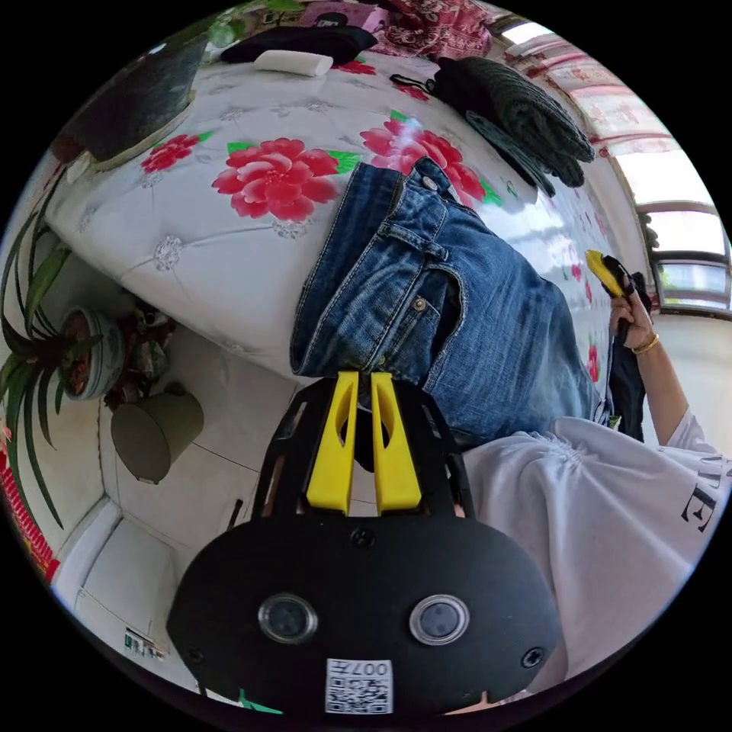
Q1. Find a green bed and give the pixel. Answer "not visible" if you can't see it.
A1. not visible

Q2. Where in the image can you see the white tufted bed? Answer "not visible" if you can't see it.
A2. column 227, row 251

